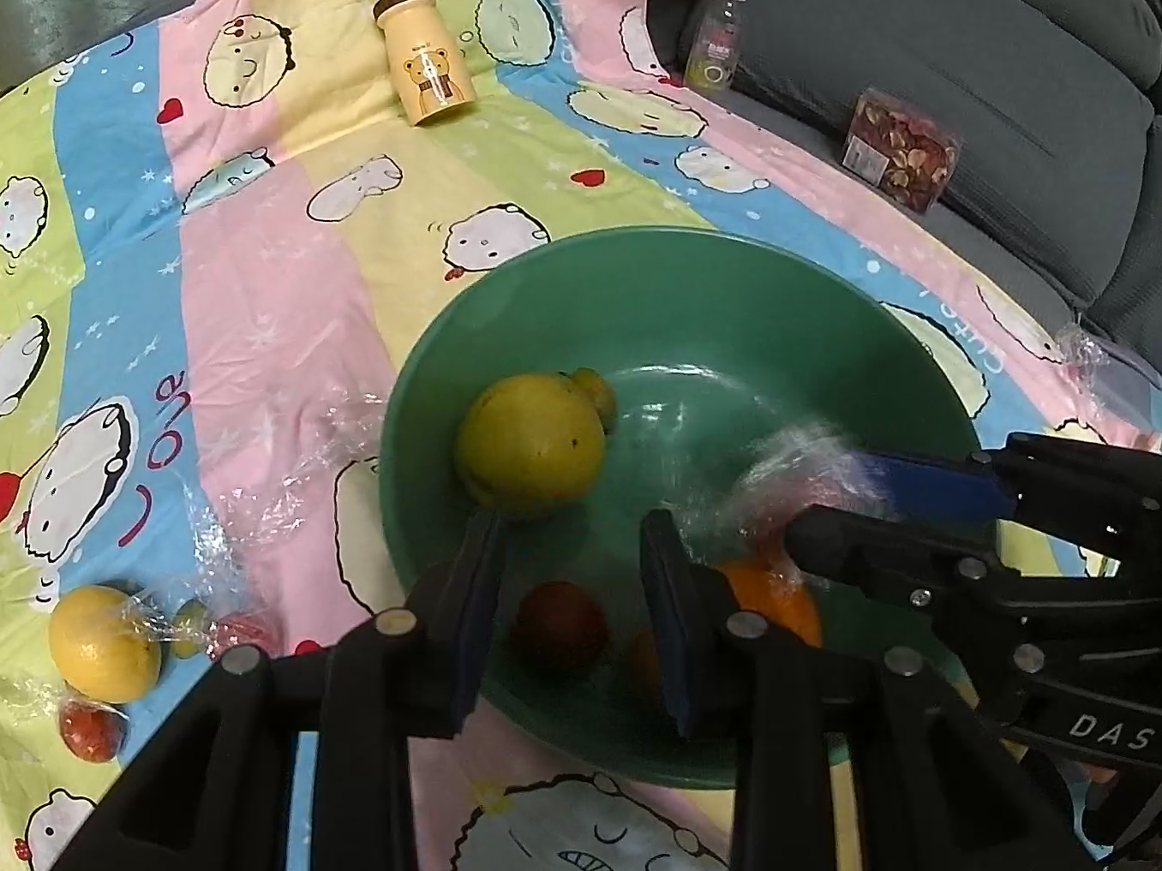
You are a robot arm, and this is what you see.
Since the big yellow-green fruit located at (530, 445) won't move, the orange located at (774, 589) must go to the left in the image to meet it.
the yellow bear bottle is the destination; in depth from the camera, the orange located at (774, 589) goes farther
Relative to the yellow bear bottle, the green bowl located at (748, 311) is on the right in the image.
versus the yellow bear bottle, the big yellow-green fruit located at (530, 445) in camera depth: closer
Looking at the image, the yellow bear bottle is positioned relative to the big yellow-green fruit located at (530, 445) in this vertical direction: up.
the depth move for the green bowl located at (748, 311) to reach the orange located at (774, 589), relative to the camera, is closer
